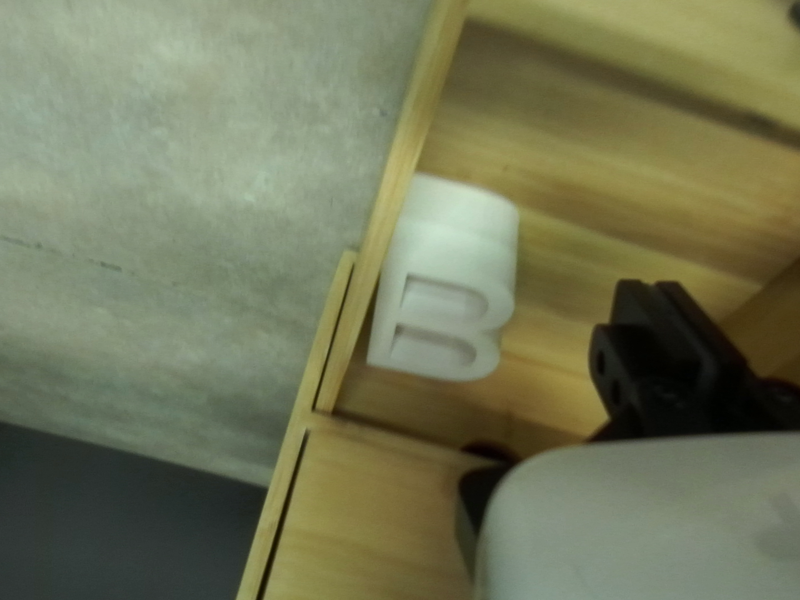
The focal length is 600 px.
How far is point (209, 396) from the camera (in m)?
0.422
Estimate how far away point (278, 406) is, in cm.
41.5
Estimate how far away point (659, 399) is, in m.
0.112
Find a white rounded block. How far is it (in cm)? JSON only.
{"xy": [447, 280], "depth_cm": 18.9}
